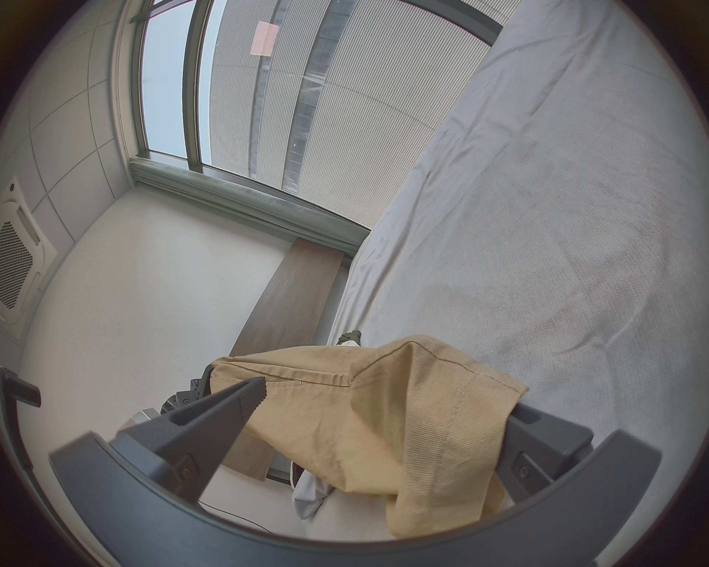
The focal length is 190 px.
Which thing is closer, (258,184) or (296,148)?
(296,148)

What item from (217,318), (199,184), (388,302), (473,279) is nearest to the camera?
(473,279)

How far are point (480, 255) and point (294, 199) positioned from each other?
137.5 cm

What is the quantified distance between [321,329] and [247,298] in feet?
1.664

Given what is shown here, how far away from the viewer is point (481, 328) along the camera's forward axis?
183mm

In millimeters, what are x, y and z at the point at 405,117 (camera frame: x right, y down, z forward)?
(268, -872, 783)

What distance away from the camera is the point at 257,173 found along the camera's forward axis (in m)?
1.230

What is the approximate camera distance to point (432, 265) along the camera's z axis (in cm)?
33.8

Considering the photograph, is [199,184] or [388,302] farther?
[199,184]

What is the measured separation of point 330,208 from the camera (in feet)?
4.385

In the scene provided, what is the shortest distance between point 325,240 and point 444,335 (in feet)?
4.052

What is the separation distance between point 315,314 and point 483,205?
1.038 m

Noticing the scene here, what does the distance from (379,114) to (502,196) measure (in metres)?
0.984

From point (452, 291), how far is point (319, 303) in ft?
3.272

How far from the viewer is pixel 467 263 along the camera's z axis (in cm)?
24.6

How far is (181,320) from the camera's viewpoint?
2.931 feet

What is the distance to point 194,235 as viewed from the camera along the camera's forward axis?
1197 mm

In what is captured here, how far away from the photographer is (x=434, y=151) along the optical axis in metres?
0.571

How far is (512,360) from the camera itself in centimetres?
13.2

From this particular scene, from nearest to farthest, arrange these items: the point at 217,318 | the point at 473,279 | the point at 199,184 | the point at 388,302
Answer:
the point at 473,279
the point at 388,302
the point at 217,318
the point at 199,184

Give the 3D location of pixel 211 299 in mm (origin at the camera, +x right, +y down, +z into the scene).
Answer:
(-897, 95, 1030)

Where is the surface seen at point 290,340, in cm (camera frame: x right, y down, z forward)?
(-35.5, 31.6, 101.3)

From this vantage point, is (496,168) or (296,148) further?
(296,148)
